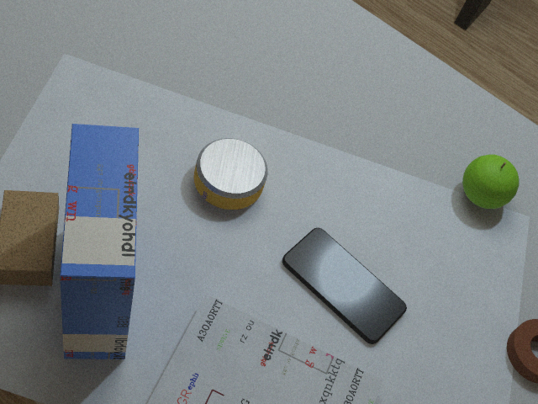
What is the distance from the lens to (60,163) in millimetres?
938

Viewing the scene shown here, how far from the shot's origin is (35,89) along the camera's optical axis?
0.987 m

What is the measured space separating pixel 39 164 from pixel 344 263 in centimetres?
37.1

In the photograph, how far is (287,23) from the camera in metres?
1.131

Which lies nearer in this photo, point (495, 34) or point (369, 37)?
point (369, 37)

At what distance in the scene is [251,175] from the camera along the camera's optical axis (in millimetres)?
940

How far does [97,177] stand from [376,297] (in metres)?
0.365

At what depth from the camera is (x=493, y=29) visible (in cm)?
211.2

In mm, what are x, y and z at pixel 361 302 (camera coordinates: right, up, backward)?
(104, -114, -910)

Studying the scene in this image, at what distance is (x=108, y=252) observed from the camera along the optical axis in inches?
26.78

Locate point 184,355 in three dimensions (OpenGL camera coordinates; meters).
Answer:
(-0.087, -0.157, -0.824)

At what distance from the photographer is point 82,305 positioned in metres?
0.712

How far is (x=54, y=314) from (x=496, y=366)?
0.492 m

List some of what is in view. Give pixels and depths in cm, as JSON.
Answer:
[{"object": "can", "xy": [230, 173], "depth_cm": 93.5}, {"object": "box", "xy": [99, 241], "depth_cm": 68.4}]

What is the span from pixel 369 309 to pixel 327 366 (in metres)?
0.095

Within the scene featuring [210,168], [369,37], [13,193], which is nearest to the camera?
[13,193]

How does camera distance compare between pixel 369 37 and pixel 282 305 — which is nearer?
pixel 282 305

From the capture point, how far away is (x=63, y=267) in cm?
66.5
